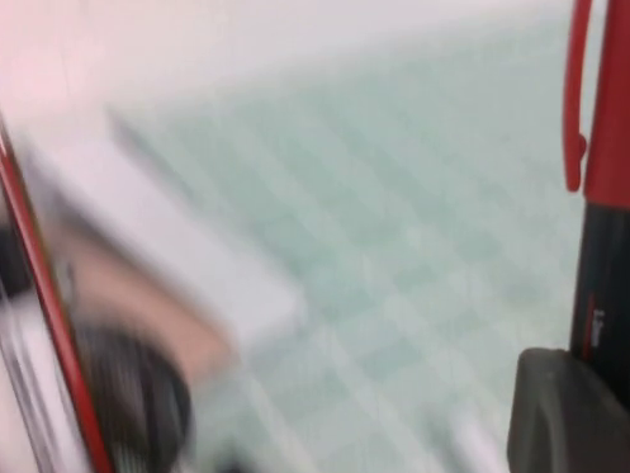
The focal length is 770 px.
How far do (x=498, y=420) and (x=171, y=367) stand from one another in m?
0.197

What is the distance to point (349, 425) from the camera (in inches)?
15.06

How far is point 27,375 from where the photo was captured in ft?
0.823

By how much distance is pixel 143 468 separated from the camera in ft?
0.807

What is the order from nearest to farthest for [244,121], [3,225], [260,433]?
1. [3,225]
2. [260,433]
3. [244,121]

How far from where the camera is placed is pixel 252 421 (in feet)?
1.244

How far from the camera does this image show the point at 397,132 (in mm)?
633

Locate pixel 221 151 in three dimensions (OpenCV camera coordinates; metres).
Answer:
(-0.071, -0.064, 0.581)

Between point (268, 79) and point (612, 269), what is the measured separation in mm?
536

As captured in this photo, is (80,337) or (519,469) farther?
(80,337)

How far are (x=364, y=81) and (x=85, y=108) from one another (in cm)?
26.8

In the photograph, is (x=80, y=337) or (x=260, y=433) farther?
(x=260, y=433)

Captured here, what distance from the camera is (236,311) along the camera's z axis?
1.420 ft

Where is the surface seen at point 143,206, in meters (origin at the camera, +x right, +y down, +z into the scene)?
(-0.114, -0.020, 0.512)

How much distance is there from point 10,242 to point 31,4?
0.276m

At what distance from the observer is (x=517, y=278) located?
491mm

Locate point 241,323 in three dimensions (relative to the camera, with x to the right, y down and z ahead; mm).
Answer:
(-41, 49, 426)

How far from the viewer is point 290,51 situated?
0.614 m

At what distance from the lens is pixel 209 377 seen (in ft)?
1.303

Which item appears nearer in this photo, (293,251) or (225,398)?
(225,398)

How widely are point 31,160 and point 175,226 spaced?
125 millimetres

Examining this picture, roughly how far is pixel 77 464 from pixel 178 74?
373 mm

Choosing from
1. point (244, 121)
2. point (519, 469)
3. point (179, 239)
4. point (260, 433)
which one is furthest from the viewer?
point (244, 121)
